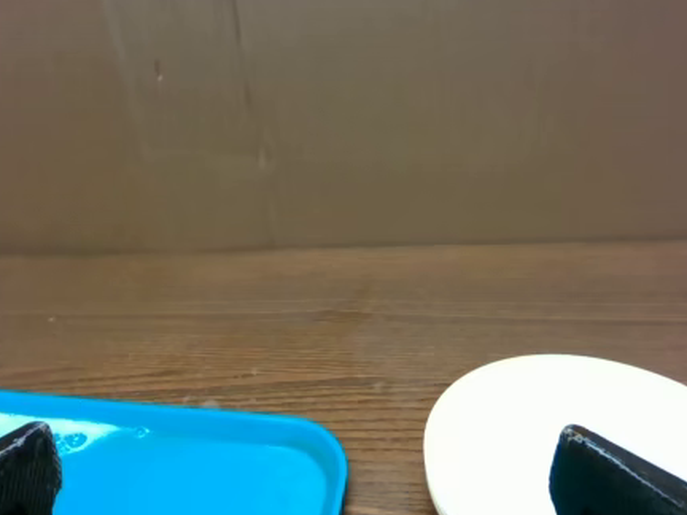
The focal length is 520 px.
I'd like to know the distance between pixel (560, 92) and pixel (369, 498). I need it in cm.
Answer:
42.7
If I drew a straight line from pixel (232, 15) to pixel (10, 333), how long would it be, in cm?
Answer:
40.8
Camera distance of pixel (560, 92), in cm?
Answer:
52.8
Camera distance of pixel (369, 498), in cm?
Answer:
30.3
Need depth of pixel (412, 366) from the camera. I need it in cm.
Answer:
41.6
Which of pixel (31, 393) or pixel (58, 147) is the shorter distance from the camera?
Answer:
pixel (31, 393)
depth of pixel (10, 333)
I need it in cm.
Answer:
51.2
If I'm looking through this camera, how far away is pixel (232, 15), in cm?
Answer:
53.3
